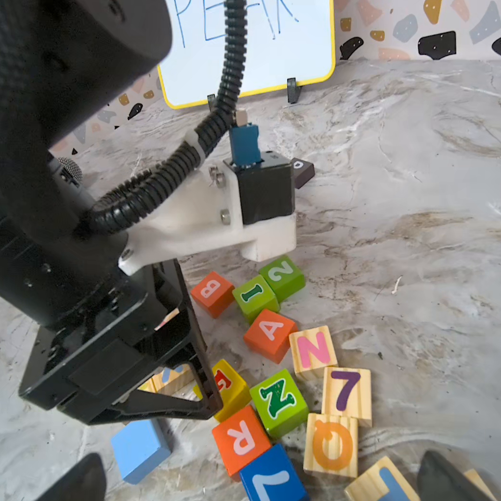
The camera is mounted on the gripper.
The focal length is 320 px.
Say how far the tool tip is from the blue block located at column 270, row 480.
10.0 centimeters

